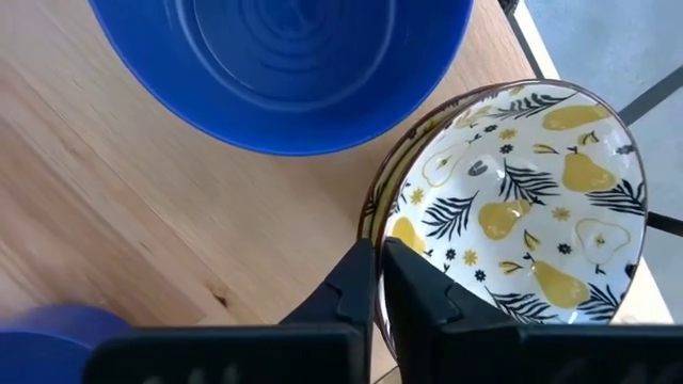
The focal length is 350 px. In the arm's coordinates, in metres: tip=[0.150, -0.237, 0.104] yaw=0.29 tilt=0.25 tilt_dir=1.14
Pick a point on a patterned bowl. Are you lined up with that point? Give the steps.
Patterned bowl: pixel (518, 211)
Where the gripper would land: (343, 203)
Gap right in the image ≈ 0.075 m
Gap up in the image ≈ 0.002 m
Image right, in the arm's axes = (cos(yaw), sin(yaw)) = (cos(0.29), sin(0.29)) = (0.958, 0.286)
Image up, in the arm's axes = (-sin(yaw), cos(yaw)) = (-0.286, 0.958)
Move = gap right × image right + gap up × image up = 0.075 × (0.958, 0.286) + 0.002 × (-0.286, 0.958) = (0.071, 0.023) m
Target = tip + move = (0.150, -0.237) + (0.071, 0.023) = (0.221, -0.214) m
Length of the move = √(0.071² + 0.023²) = 0.075 m
Lined up (within 0.02 m)? 0.075 ≥ 0.02, so no
